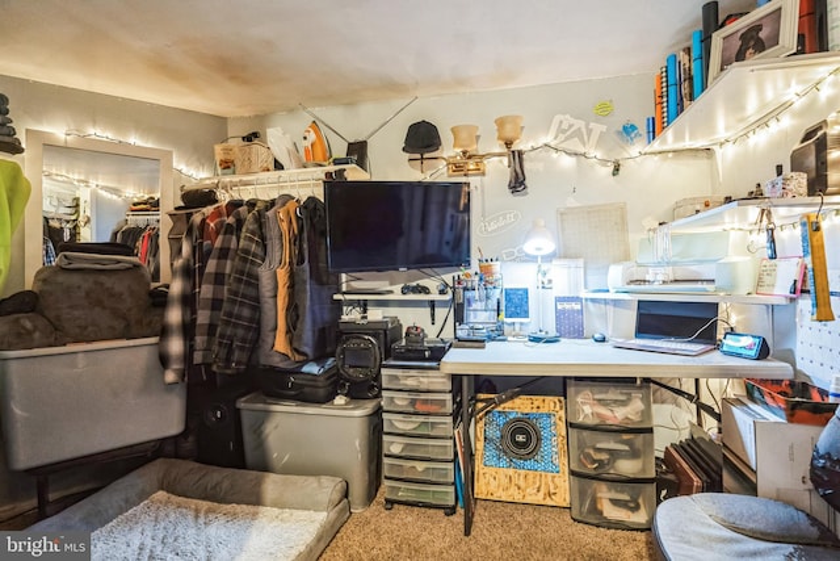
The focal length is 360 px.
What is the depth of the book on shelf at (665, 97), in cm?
189.2
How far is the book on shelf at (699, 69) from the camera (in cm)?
161.4
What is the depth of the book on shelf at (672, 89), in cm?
180.9
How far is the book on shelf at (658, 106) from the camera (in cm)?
195.6
